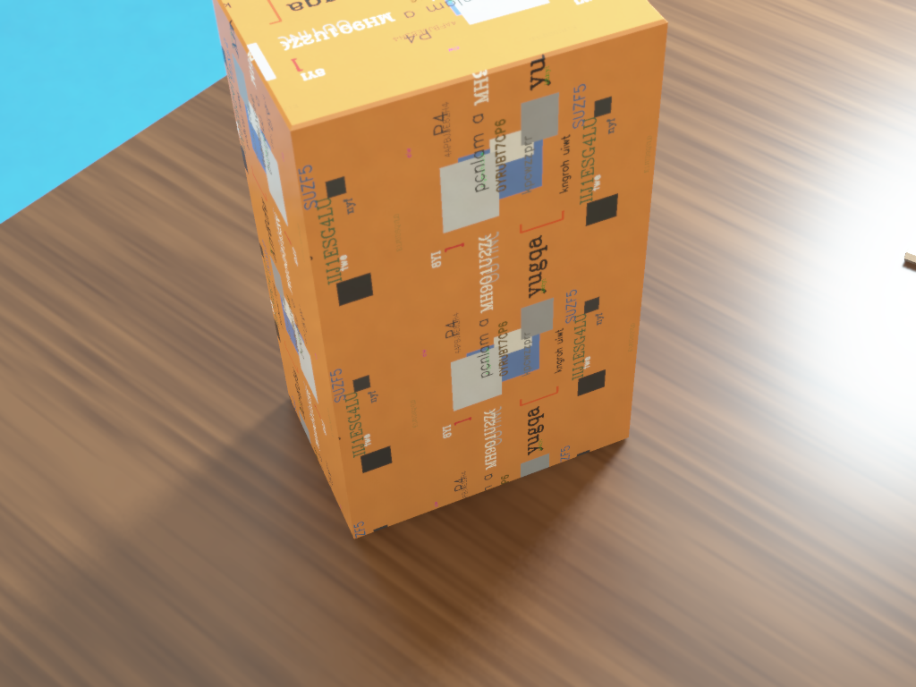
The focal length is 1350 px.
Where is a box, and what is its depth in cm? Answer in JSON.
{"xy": [449, 230], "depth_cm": 33.7}
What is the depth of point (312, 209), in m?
0.314
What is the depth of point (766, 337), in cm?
46.3
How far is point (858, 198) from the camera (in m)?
0.509
